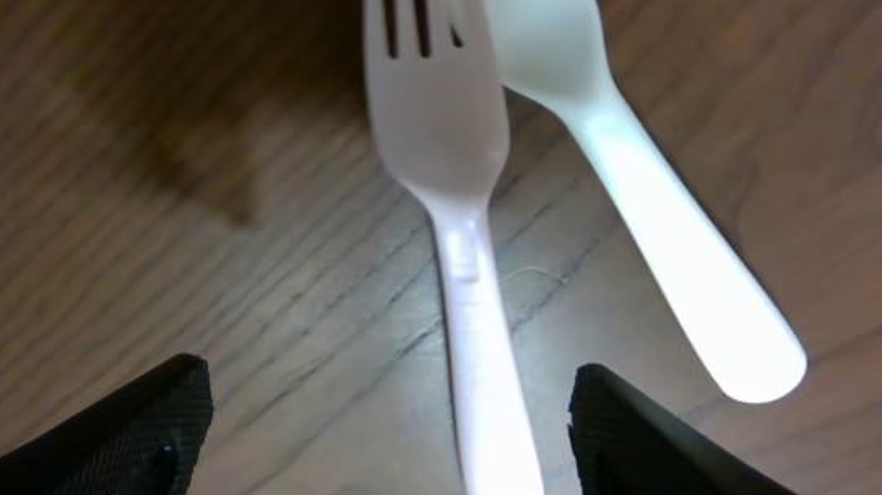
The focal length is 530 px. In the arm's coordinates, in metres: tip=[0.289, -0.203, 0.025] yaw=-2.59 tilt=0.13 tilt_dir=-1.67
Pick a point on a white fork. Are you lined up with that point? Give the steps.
White fork: pixel (432, 94)
Going straight down, the gripper lands at: (375, 303)
Error right in the picture ≈ 0.011 m
Error up in the picture ≈ 0.051 m
Picture right, in the arm's axes = (cos(yaw), sin(yaw)) = (cos(-2.59), sin(-2.59)) = (-0.852, -0.524)
Picture up, in the arm's axes = (-sin(yaw), cos(yaw)) = (0.524, -0.852)
Move = error right × picture right + error up × picture up = 0.011 × (-0.852, -0.524) + 0.051 × (0.524, -0.852) = (0.017, -0.049) m
Target = tip + move = (0.289, -0.203) + (0.017, -0.049) = (0.306, -0.252) m
Distance to move = √(0.017² + (-0.049)²) = 0.052 m
Lined up (within 0.02 m)? 0.052 ≥ 0.02, so no
